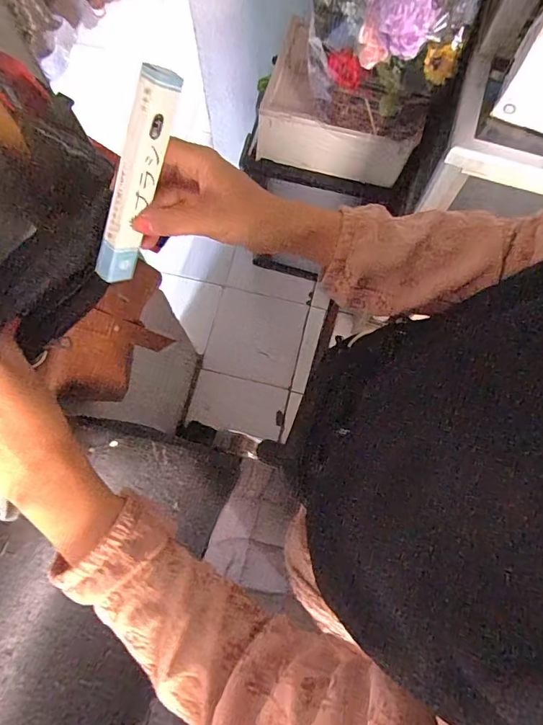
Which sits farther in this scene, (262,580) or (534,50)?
(262,580)

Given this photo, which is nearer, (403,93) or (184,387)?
(403,93)

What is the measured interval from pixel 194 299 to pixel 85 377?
873 mm

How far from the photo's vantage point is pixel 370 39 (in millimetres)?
701

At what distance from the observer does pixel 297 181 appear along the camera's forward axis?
108.5cm

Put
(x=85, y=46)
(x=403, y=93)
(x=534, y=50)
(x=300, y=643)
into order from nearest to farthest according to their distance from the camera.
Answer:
1. (x=300, y=643)
2. (x=534, y=50)
3. (x=403, y=93)
4. (x=85, y=46)

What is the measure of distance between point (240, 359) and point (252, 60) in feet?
2.747

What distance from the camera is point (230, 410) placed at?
57.96 inches

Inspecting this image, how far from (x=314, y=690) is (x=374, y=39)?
2.710 feet

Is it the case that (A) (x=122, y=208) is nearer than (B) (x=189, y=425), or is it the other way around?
(A) (x=122, y=208)

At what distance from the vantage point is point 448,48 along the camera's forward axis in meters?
0.723

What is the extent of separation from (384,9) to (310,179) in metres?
0.445

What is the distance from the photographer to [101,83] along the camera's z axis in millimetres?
1960

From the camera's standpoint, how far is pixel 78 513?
0.978 ft

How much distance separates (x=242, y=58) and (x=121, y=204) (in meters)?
1.093

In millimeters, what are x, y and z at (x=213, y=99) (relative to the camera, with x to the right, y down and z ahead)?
(-171, -772, 1334)

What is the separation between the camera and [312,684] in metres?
0.266

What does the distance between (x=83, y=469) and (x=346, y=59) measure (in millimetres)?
761

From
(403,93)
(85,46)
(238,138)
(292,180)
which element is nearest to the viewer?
(403,93)

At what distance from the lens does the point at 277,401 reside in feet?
4.857

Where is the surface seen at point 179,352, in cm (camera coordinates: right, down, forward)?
(-29.4, -3.3, 145.1)

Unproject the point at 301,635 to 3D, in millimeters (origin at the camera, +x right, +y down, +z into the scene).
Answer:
(21, 194, 322)

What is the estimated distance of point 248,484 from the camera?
900 mm
